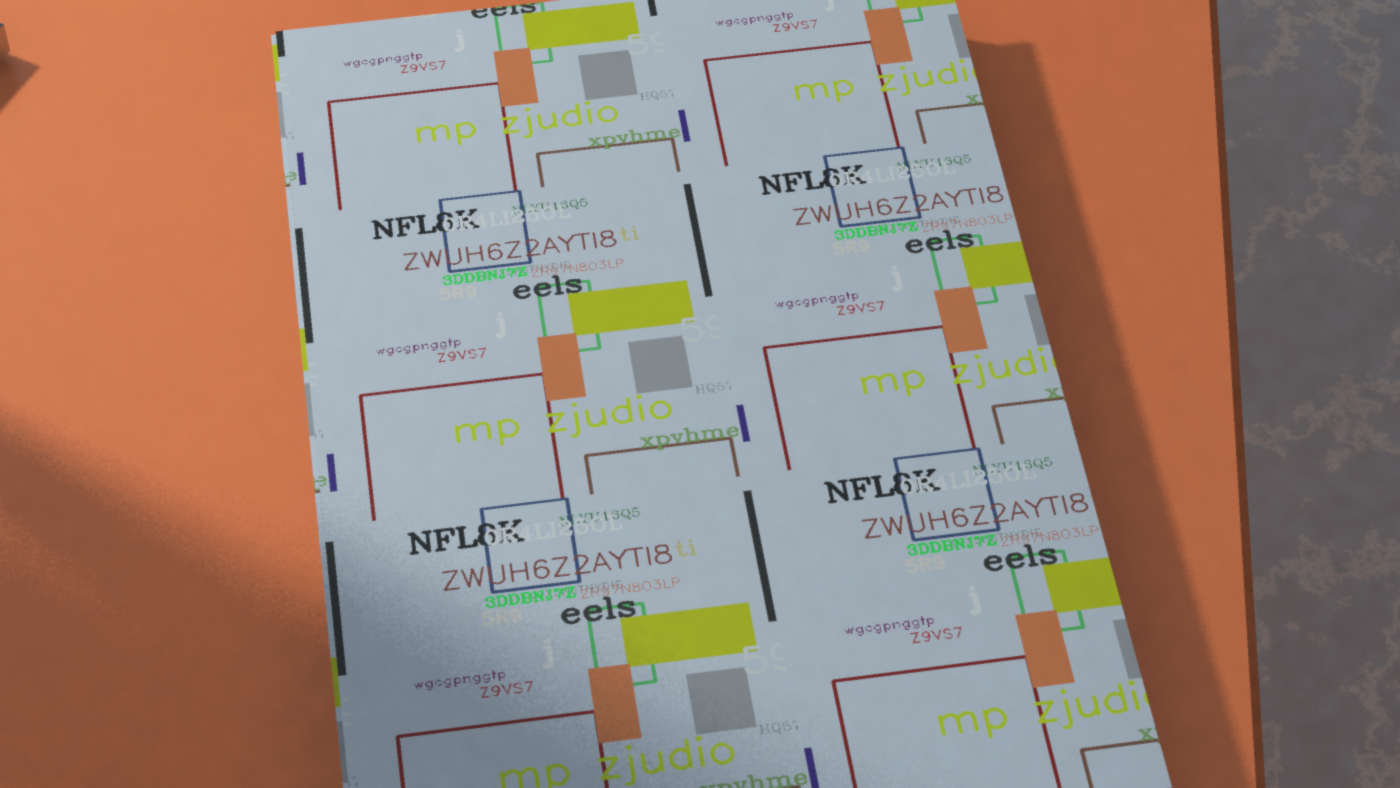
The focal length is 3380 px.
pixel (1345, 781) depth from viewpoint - 133 cm
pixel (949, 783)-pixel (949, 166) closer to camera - pixel (949, 783)
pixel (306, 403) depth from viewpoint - 63 cm
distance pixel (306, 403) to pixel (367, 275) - 3 cm
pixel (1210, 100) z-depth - 70 cm
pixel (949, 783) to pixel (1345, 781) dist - 78 cm
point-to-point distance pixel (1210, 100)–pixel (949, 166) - 7 cm
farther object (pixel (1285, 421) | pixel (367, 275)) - pixel (1285, 421)
